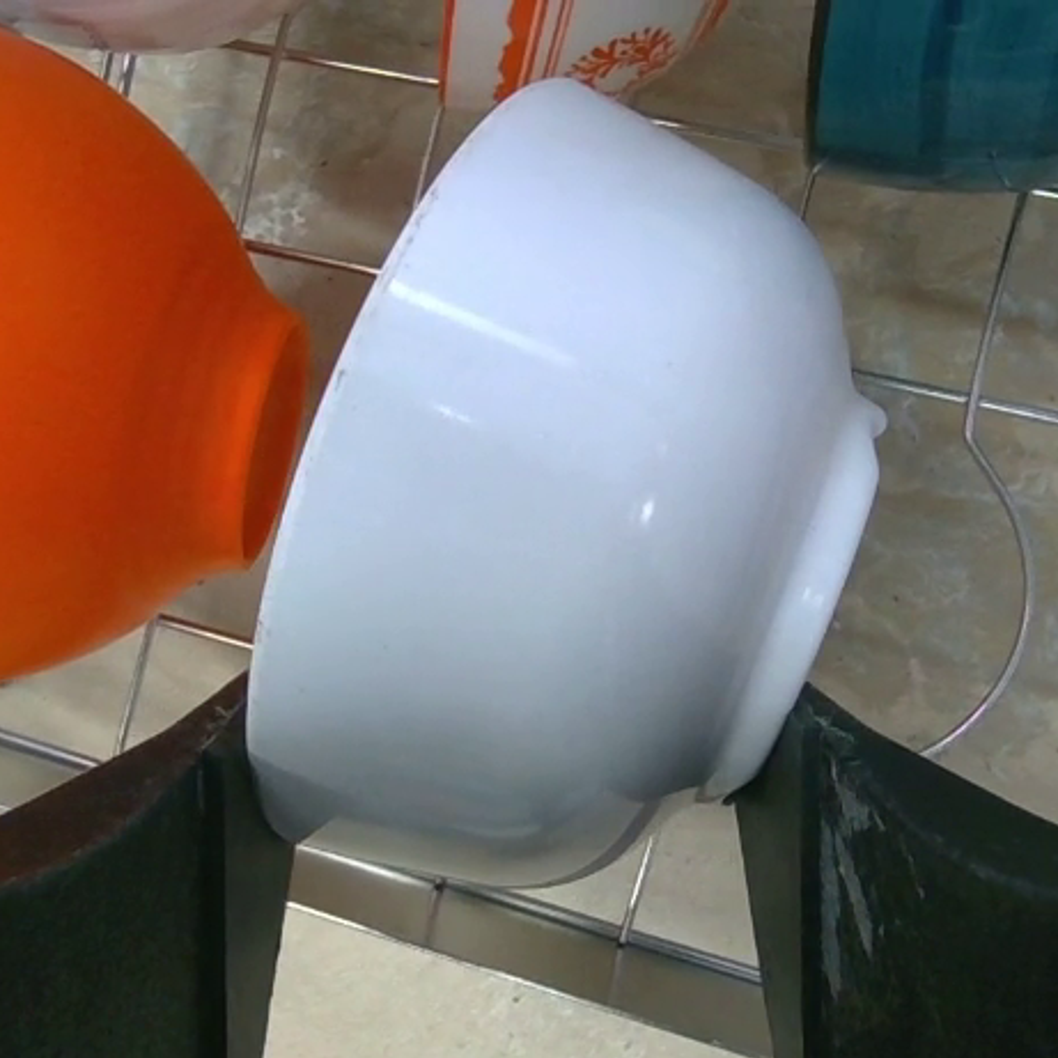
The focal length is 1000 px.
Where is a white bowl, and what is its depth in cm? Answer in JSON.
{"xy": [581, 494], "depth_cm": 9.3}
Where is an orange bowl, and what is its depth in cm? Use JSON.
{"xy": [21, 384], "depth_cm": 13.3}
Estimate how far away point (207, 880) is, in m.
0.097
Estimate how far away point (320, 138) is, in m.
0.253
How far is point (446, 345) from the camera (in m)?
0.092
